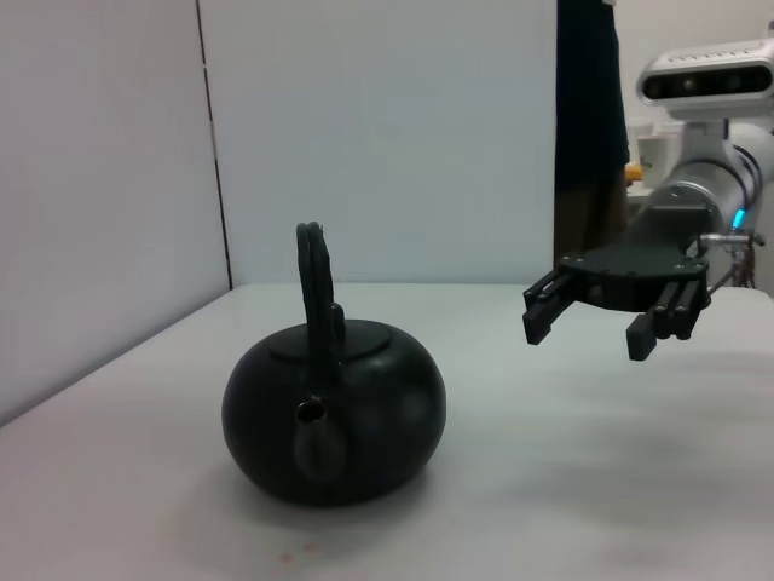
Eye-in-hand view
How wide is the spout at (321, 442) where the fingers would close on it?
24 mm.
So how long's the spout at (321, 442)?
41 mm.
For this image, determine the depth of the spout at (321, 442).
359 mm.
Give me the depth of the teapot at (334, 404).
368 mm.
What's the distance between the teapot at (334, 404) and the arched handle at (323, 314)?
56 mm.
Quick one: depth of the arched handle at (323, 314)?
400 mm.
